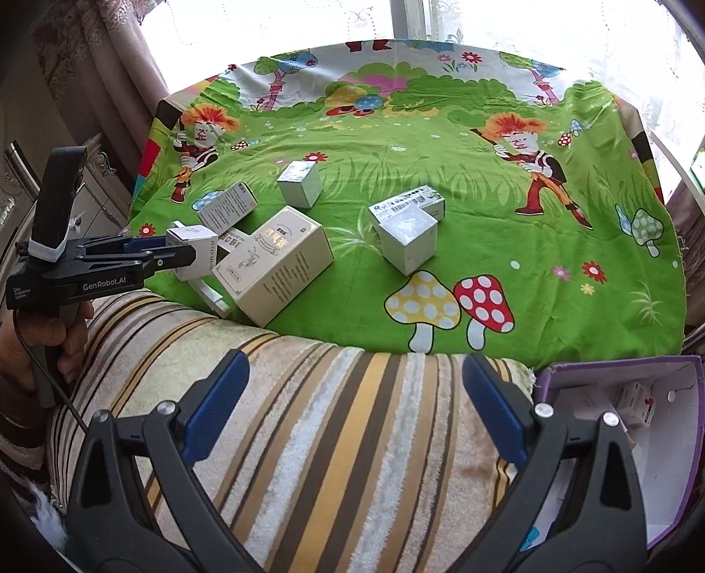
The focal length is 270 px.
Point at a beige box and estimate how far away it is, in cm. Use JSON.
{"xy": [272, 265], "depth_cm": 20.6}
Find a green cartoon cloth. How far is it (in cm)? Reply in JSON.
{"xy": [556, 261], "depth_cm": 22.6}
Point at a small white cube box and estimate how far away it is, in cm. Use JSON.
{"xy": [407, 235], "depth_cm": 21.3}
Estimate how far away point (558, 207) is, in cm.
26.7
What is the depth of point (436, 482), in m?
0.093
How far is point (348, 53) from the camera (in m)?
0.467
